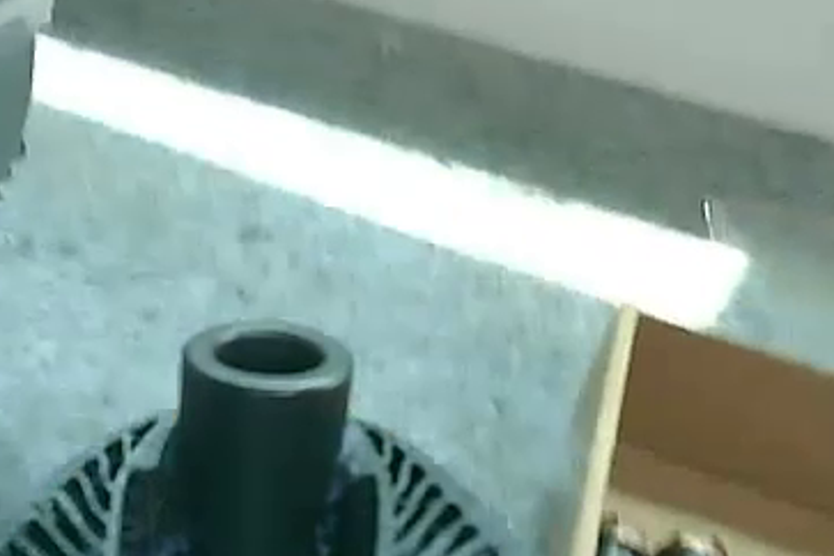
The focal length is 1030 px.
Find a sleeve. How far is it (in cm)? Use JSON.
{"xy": [260, 543], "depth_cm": 11.4}
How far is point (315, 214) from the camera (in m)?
0.374
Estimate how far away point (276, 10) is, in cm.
48.1
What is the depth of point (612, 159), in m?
0.425
